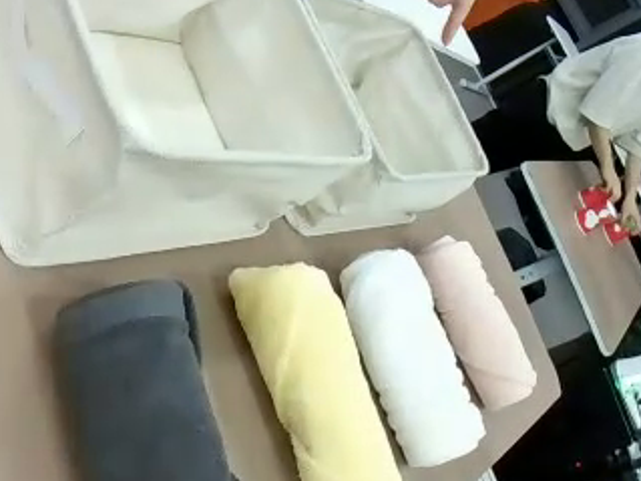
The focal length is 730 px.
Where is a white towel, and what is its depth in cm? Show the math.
Pixel: (400, 339)
Edge pixels: (367, 254), (450, 459)
Size in the image = sqrt((450 - 367)**2 + (459 - 254)**2) = 221 px
Real size ~ 20.6 cm
Distance from the camera = focal length * real size / size in the image = 730 * 20.6 / 221 = 68.0 cm
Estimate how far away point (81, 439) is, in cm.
41.8
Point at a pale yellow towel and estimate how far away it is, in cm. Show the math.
Pixel: (290, 304)
Edge pixels: (278, 410), (364, 377)
Size in the image = sqrt((364 - 278)**2 + (410 - 377)**2) = 92 px
Real size ~ 7.1 cm
Distance from the camera = focal length * real size / size in the image = 730 * 7.1 / 92 = 56.3 cm
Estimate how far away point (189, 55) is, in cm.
65.1
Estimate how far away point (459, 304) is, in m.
0.85
